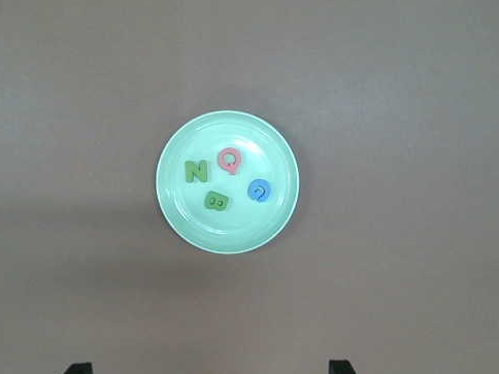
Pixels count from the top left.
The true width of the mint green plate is 20 centimeters.
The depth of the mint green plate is 57 centimeters.
